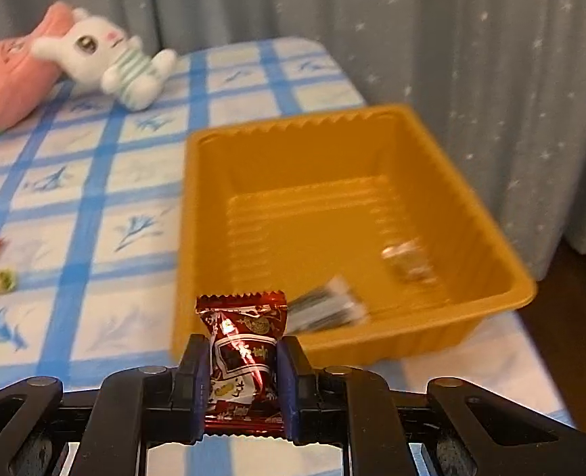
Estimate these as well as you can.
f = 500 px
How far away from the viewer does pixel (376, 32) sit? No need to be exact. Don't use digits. nine hundred eighteen millimetres
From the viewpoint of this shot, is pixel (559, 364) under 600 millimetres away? no
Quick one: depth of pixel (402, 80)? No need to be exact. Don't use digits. nine hundred seventy-seven millimetres
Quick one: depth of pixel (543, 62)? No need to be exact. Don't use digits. nine hundred ninety-six millimetres
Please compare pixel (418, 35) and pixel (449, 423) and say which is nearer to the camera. pixel (449, 423)
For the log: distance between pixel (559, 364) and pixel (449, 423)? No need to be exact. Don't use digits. one thousand three hundred two millimetres
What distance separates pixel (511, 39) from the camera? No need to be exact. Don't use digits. nine hundred ninety-eight millimetres
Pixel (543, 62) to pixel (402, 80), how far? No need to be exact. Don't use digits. three hundred fifty-two millimetres
